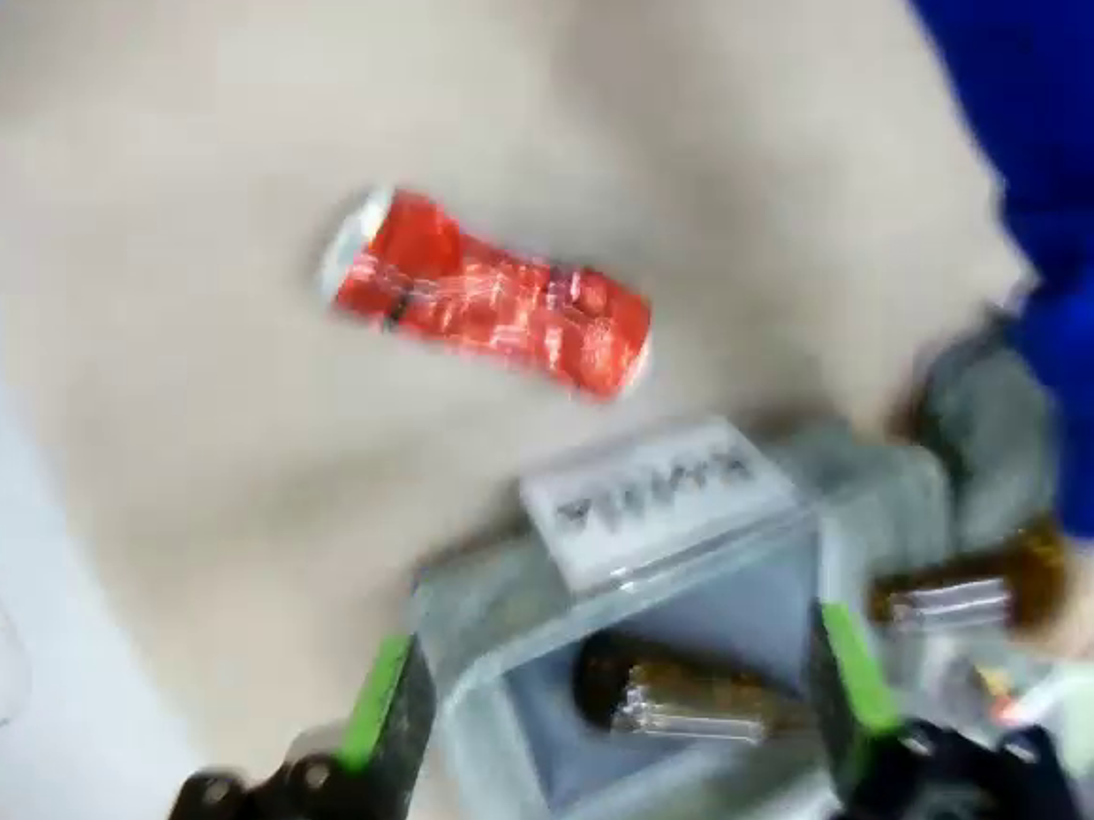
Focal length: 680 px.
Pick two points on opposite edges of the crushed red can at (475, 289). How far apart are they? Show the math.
Physical size ~ 13.2 cm
Edges: (337, 234), (646, 358)
Size in pixels = sqrt((646 - 337)**2 + (358 - 234)**2) = 333 px
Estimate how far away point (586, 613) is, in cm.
25.6
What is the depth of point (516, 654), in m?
0.249
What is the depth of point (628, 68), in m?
0.283
